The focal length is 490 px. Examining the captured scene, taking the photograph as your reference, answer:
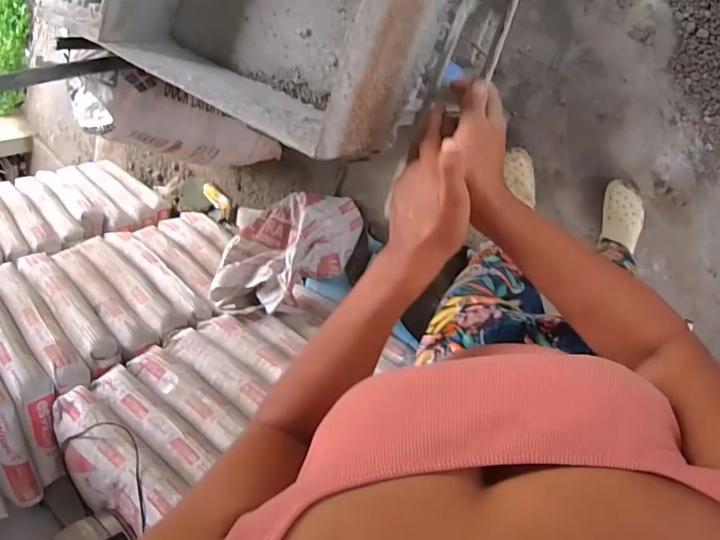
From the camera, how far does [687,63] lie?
2.965 feet

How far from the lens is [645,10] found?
92.2 centimetres

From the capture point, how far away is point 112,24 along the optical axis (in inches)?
22.46

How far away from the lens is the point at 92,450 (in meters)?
0.863

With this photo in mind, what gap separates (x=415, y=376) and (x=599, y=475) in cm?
14.4

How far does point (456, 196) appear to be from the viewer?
37.7cm

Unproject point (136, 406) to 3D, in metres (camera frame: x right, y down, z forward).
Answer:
(-0.515, 0.313, 0.991)

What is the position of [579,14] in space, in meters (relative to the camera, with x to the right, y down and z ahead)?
(0.558, -0.662, 1.032)

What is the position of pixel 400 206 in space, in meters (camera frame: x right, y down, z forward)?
(0.036, -0.057, 0.427)

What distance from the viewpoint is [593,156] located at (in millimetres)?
1107

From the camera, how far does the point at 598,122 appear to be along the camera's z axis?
108.4 cm

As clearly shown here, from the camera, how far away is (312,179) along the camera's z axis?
1564 mm

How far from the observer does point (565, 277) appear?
372 mm
